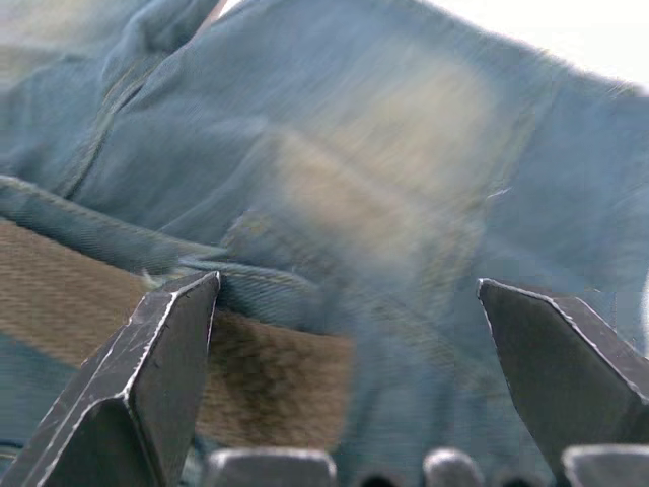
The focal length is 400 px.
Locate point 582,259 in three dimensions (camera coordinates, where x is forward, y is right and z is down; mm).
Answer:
(174, 113, 7)

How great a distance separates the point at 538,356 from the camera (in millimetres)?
79

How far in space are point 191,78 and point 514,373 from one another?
208 mm

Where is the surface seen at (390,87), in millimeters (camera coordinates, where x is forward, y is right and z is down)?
(231, 38, -91)

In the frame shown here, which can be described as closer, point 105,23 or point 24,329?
point 24,329

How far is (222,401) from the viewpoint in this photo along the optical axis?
0.101 meters

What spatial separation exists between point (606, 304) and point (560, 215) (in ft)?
0.147

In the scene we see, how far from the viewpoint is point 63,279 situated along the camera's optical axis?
113mm

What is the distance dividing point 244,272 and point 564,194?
163mm

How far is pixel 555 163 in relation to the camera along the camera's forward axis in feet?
0.668

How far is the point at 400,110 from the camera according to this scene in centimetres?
22.1

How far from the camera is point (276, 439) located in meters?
0.099

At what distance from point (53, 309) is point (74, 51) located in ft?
0.635

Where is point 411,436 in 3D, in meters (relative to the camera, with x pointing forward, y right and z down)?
(0.114, 0.024, 0.056)

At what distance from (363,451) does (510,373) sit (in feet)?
0.147

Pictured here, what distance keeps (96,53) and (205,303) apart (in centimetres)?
21.7

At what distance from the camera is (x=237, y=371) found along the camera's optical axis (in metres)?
0.103

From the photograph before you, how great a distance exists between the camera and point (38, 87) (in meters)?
0.211

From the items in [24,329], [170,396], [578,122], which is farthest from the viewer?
[578,122]

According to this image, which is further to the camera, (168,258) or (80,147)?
(80,147)

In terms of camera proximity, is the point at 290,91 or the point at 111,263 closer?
the point at 111,263

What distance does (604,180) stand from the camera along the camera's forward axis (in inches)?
7.85

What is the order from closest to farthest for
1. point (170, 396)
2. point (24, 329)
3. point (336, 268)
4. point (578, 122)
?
point (170, 396) < point (24, 329) < point (336, 268) < point (578, 122)
